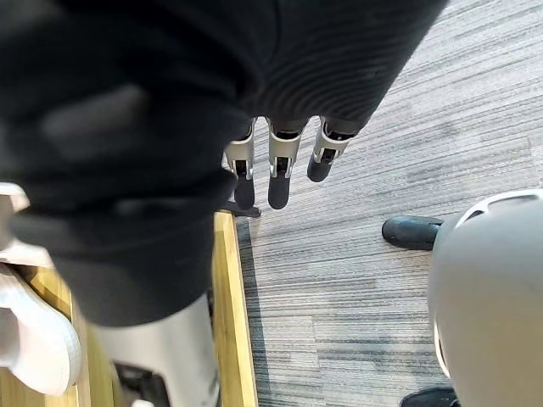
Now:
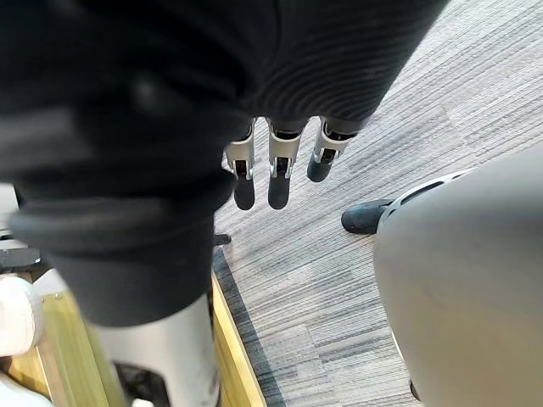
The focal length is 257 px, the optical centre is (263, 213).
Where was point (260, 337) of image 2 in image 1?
[262, 316]
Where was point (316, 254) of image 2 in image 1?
[344, 254]
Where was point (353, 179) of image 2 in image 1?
[408, 189]
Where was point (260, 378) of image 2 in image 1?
[253, 354]
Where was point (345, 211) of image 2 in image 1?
[389, 219]
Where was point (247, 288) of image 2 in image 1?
[263, 266]
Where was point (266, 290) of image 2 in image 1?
[282, 274]
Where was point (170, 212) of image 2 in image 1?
on the gripper
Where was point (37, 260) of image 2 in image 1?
hidden
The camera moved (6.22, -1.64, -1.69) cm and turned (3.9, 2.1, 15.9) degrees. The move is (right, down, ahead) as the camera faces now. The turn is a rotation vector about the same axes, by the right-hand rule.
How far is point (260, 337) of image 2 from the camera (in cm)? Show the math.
Match in image 1: (262, 316)
Lens distortion: small
With the camera's turn undone = (262, 316) rotated by (-3.9, -2.1, -15.9) degrees = (284, 334)
Shift in x = 284 − 260 = 24 px
Pixels from centre = 284 − 263 = 21 px
Depth = (focal length × move right − pixels from centre × move ahead) ÷ shift = (257 × 6.22 − 21 × (-1.69)) ÷ 24 = (1598.54 − (-35.49)) ÷ 24 = 1634.03 ÷ 24 = 68.1 cm
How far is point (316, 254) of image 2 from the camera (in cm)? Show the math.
Match in image 1: (344, 254)
Lens distortion: small
With the camera's turn undone = (344, 254) rotated by (-3.9, -2.1, -15.9) degrees = (345, 249)
Shift in x = 345 − 316 = 29 px
Pixels from centre = 345 − 263 = 82 px
Depth = (focal length × move right − pixels from centre × move ahead) ÷ shift = (257 × 6.22 − 82 × (-1.69)) ÷ 29 = (1598.54 − (-138.58)) ÷ 29 = 1737.12 ÷ 29 = 59.9 cm
